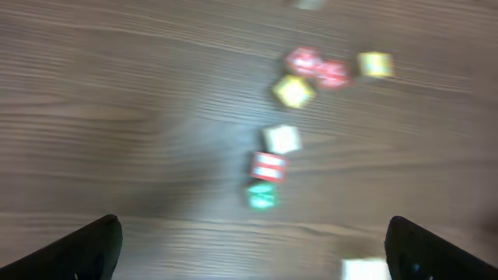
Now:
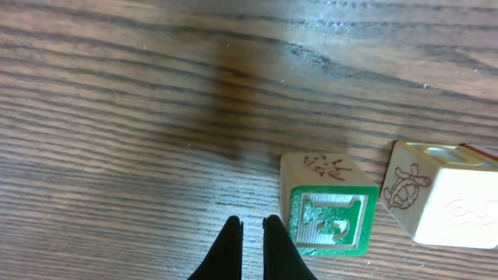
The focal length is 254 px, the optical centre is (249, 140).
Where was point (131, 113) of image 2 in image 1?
[257, 253]
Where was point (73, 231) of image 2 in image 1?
out of view
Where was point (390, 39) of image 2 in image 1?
[330, 223]
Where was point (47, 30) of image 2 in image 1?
[235, 230]
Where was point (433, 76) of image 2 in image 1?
[342, 232]
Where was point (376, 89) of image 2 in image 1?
[328, 237]
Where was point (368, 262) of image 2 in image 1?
out of view
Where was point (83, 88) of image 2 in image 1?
[242, 247]
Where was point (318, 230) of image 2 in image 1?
out of view
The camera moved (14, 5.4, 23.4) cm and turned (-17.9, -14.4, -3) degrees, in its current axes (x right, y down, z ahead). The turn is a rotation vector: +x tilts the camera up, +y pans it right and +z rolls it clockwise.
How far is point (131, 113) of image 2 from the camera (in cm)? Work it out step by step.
Match in image 1: (257, 253)
Lens distortion: small
Without the rotation = (257, 253) rotated by (17.9, 14.4, 3) degrees = (316, 171)
Parallax in x = 316 - 131 = 185 px
Pixels from centre = 316 - 249 = 67 px
Depth = (focal length × move right - pixels from centre × move ahead) / parallax = (254 × 14 - 67 × 23.4) / 185 = (3556 - 1567.8) / 185 = 1988.2 / 185 = 10.7 cm
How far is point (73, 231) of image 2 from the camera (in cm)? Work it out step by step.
Match in image 1: out of view, so can't triangulate
Depth ≈ 12.8 cm
